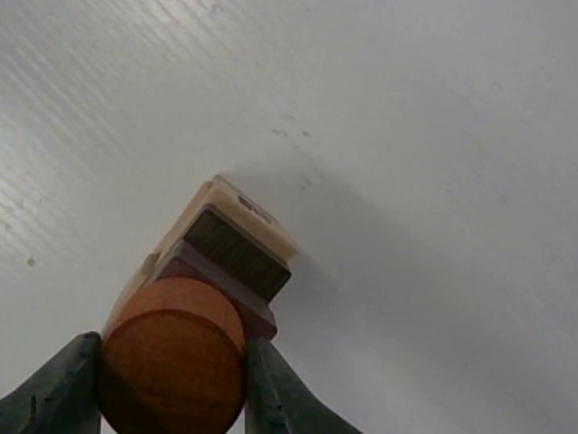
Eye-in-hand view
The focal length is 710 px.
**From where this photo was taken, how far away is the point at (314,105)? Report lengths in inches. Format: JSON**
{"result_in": 10.9}

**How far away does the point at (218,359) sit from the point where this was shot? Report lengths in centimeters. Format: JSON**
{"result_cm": 13.2}

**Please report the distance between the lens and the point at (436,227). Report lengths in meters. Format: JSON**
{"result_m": 0.287}

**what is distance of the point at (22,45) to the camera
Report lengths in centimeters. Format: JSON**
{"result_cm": 26.2}

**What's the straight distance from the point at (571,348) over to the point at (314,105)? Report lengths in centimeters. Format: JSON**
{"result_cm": 14.4}

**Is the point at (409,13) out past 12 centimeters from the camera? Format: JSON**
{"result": true}

